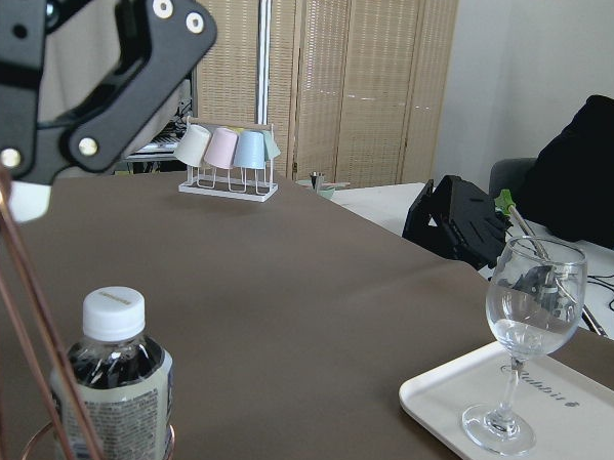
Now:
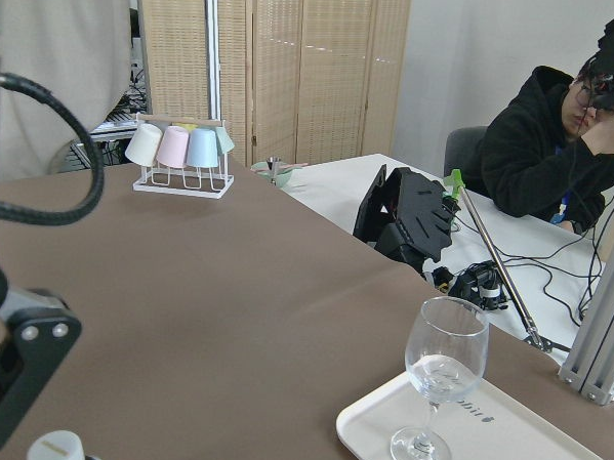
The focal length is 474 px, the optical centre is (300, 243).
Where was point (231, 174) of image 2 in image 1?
[275, 183]
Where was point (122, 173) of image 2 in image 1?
[168, 179]
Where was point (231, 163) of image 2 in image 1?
[275, 174]
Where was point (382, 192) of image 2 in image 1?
[431, 201]
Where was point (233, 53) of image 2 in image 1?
[279, 81]
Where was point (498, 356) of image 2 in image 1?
[574, 346]
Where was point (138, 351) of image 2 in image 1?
[182, 319]
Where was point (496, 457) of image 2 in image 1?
[587, 440]
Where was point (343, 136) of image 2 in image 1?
[382, 172]
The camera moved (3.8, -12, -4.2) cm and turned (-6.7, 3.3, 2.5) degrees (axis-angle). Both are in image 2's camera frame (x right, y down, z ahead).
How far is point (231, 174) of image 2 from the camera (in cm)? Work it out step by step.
Match in image 1: (275, 183)
Lens distortion: small
With the camera's turn undone = (275, 183) rotated by (6.7, -3.3, -2.5) degrees = (243, 127)
Parallax in y = 127 - 174 = -47 px
Pixels from centre = 127 - 243 = -116 px
Depth = (focal length × move down - pixels from centre × move ahead) / parallax = (474 × (-12) - (-116) × (-4.2)) / (-47) = (-5688 - 487.2) / (-47) = -6175.2 / (-47) = 131.4 cm
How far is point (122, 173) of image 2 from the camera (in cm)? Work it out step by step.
Match in image 1: (168, 179)
Lens distortion: small
With the camera's turn undone = (168, 179) rotated by (6.7, -3.3, -2.5) degrees = (131, 126)
Parallax in y = 126 - 173 = -47 px
Pixels from centre = 126 - 243 = -117 px
Depth = (focal length × move down - pixels from centre × move ahead) / parallax = (474 × (-12) - (-117) × (-4.2)) / (-47) = (-5688 - 491.4) / (-47) = -6179.4 / (-47) = 131.5 cm
